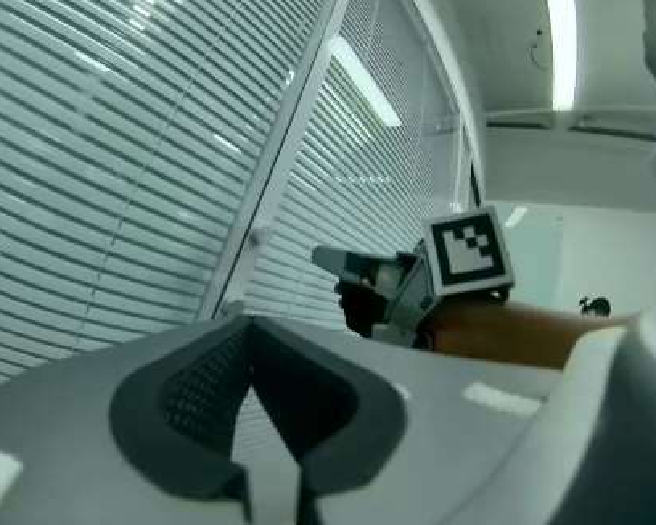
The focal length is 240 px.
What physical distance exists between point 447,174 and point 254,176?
3.250ft

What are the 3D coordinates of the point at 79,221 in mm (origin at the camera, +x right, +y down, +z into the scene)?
(-254, -28, 167)

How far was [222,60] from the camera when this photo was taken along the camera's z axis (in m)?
0.233

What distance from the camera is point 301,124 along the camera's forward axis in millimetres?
351

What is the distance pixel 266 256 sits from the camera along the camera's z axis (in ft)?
1.229

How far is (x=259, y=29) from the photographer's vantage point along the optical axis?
0.256 metres

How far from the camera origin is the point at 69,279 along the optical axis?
17.1cm

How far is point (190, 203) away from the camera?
26.3 cm

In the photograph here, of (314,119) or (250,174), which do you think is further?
(314,119)

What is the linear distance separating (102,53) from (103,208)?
18.2cm

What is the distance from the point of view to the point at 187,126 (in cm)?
23.0

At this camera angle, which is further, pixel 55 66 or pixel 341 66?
pixel 341 66

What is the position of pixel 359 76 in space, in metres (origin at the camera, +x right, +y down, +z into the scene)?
(0.096, -0.409, 0.462)

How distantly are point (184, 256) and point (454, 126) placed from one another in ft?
4.295

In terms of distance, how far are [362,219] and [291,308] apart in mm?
256

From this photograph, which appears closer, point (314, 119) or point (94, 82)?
point (94, 82)

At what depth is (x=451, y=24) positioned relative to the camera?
1.003m

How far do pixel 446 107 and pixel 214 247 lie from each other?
1193 mm

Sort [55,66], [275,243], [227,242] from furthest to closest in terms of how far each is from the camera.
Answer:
[275,243]
[227,242]
[55,66]

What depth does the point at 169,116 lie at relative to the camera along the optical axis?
20.9 centimetres

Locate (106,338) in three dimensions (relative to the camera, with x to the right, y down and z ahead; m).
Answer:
(-0.250, 0.110, 0.216)

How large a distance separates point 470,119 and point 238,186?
65.63 inches

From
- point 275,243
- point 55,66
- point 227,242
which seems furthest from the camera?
point 275,243
